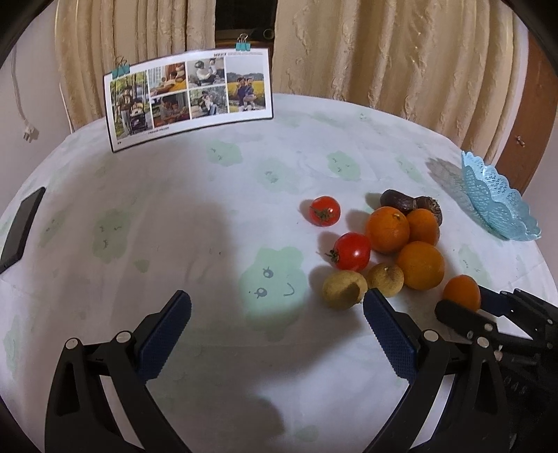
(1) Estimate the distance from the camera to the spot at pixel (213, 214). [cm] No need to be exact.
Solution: 18 centimeters
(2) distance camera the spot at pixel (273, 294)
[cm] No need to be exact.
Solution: 14 centimeters
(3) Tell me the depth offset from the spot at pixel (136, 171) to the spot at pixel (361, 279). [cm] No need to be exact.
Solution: -10 centimeters
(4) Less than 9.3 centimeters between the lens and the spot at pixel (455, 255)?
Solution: no
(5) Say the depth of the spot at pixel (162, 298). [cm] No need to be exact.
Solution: 12 centimeters
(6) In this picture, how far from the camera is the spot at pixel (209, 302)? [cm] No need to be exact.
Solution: 13 centimeters
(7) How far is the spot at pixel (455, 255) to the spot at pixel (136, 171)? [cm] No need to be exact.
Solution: 38 centimeters
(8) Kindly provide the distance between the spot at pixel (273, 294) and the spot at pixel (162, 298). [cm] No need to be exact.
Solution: 8 centimeters
